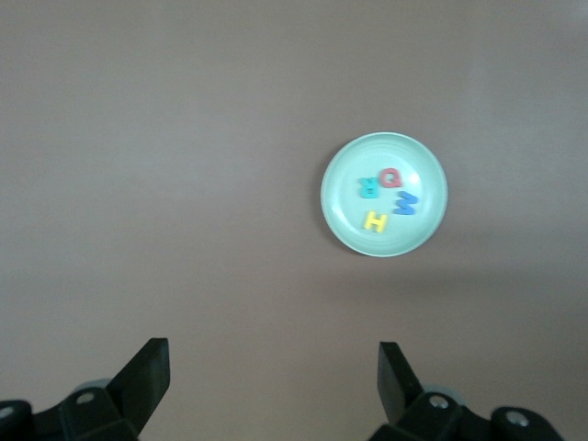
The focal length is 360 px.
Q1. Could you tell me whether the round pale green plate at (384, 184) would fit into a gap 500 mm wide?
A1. Yes.

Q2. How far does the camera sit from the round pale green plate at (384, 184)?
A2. 59.0 cm.

